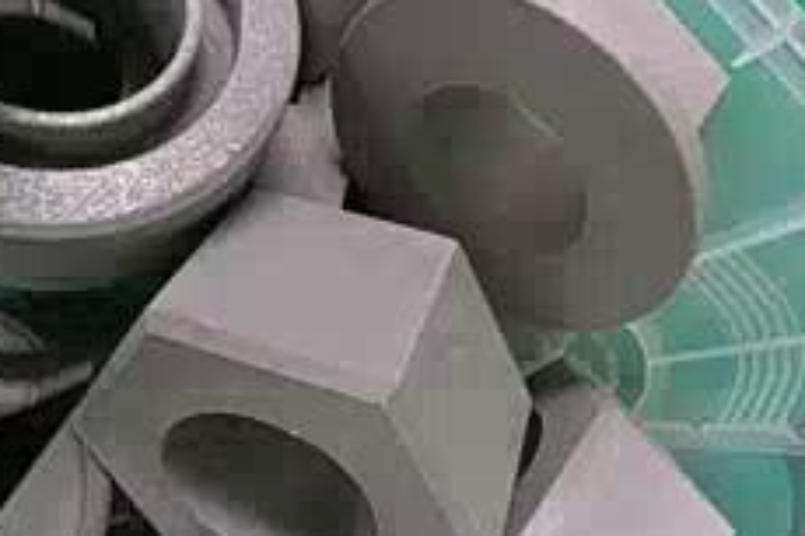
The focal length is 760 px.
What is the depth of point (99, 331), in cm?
19.2
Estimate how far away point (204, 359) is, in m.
0.14
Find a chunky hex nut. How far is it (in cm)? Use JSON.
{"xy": [302, 411], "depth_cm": 14.1}
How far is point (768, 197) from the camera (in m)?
0.21
